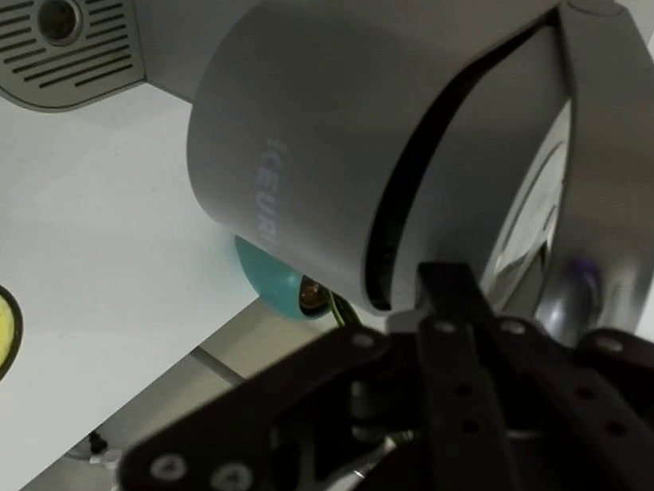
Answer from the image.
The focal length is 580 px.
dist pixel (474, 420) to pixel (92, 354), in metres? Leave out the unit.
0.505
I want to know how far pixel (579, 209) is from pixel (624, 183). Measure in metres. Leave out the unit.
0.015
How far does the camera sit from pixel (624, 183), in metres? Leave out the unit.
0.154
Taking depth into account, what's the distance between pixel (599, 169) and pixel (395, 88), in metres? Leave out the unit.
0.067
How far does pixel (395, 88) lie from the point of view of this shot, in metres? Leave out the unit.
0.186
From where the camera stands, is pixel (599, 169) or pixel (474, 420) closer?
pixel (474, 420)
